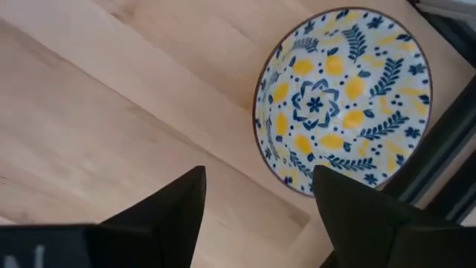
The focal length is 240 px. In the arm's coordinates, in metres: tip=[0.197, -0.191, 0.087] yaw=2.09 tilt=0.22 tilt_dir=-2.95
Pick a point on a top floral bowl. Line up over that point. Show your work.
Top floral bowl: at (343, 95)
Spot straight below the gripper: (245, 145)
Offset right in the image ≈ 0.074 m
Offset up in the image ≈ 0.039 m
Image right, in the arm's axes = (cos(yaw), sin(yaw)) = (cos(2.09), sin(2.09)) = (-0.496, 0.868)
Image up, in the arm's axes = (-sin(yaw), cos(yaw)) = (-0.868, -0.496)
Move = offset right × image right + offset up × image up = 0.074 × (-0.496, 0.868) + 0.039 × (-0.868, -0.496) = (-0.071, 0.045) m
Goal = tip + move = (0.197, -0.191) + (-0.071, 0.045) = (0.126, -0.146) m
Distance to move = √((-0.071)² + 0.045²) = 0.084 m
Lined up already (within 0.02 m)? 0.084 ≥ 0.02, so no
